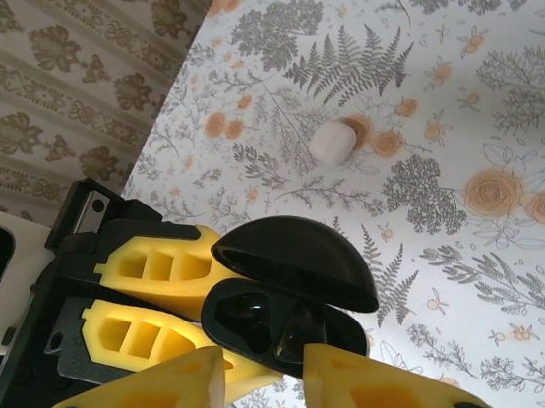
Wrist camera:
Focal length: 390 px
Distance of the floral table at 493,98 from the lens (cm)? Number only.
34.0
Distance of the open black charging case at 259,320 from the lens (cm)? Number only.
11.2
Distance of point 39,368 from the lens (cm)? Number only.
13.6
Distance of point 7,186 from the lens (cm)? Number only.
58.6
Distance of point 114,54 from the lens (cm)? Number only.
62.5
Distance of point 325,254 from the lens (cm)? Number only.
9.7
